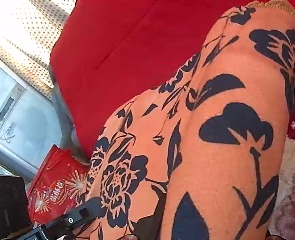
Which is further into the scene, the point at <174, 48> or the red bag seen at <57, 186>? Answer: the red bag seen at <57, 186>
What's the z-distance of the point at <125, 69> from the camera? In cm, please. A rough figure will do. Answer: approximately 54 centimeters
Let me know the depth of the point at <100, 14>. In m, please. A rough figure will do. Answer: approximately 0.54 meters
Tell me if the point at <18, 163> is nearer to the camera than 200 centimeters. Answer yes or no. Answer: yes
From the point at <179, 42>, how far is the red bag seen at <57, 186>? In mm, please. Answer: approximately 658 millimeters
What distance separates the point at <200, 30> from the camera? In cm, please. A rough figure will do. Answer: approximately 35 centimeters
